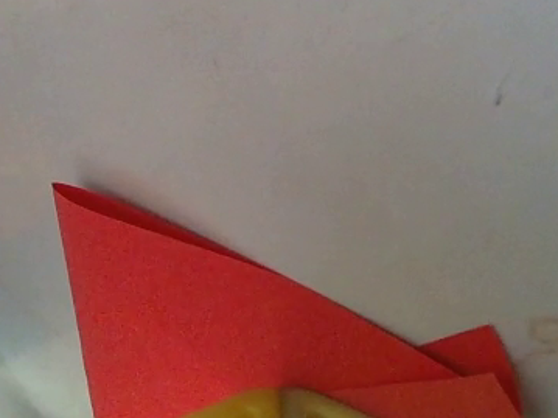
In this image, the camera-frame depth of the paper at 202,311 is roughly 99 mm.
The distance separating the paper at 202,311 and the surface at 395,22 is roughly 57 mm.
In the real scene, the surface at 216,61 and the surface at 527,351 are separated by 52 mm, point to point.
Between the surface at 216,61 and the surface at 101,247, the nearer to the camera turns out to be the surface at 216,61.
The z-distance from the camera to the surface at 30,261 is 148 mm.
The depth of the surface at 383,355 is 77 mm.
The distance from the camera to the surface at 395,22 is 63 mm.
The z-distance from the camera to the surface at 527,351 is 64 mm.
